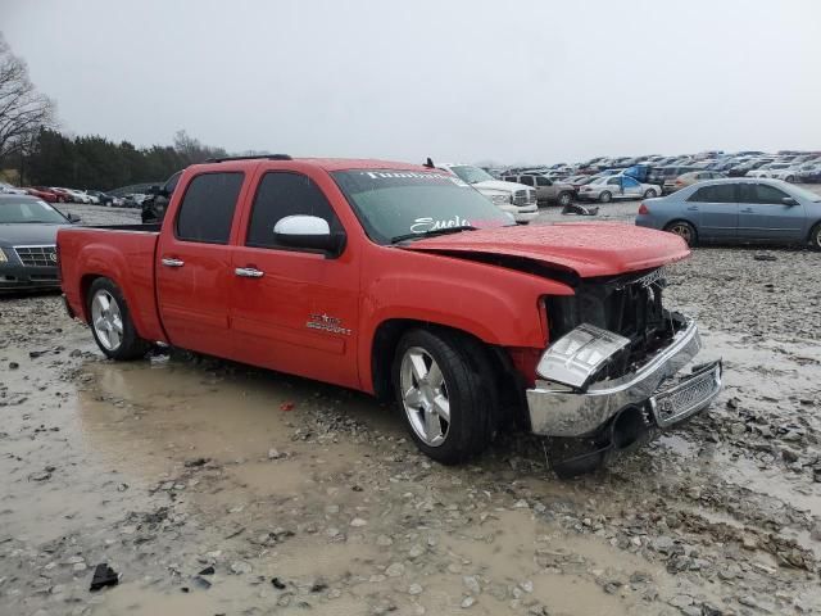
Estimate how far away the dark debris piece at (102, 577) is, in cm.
300.0
